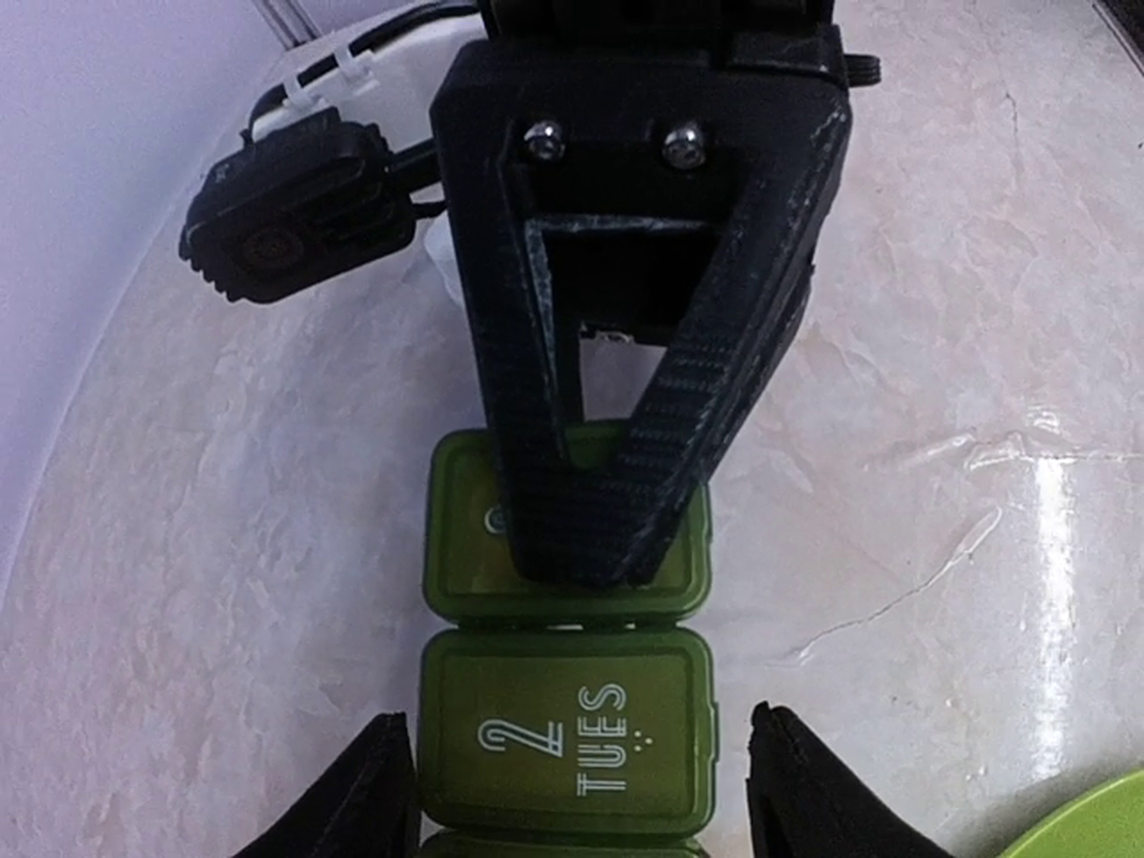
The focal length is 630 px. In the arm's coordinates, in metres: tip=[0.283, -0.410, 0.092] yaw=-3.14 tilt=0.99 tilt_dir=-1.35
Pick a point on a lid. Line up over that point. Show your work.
Lid: pixel (578, 733)
Where the gripper would land: (581, 742)
Offset right in the picture ≈ 0.007 m
Offset up in the picture ≈ 0.001 m
Picture right, in the arm's axes = (cos(yaw), sin(yaw)) = (cos(-3.14), sin(-3.14)) = (-1.000, -0.002)
Picture up, in the arm's axes = (-sin(yaw), cos(yaw)) = (0.002, -1.000)
Move = offset right × picture right + offset up × picture up = 0.007 × (-1.000, -0.002) + 0.001 × (0.002, -1.000) = (-0.007, -0.001) m
Goal = tip + move = (0.283, -0.410) + (-0.007, -0.001) = (0.276, -0.411) m
Length of the move = √((-0.007)² + (-0.001)²) = 0.007 m
Already lined up (within 0.02 m)? 0.007 < 0.02, so yes
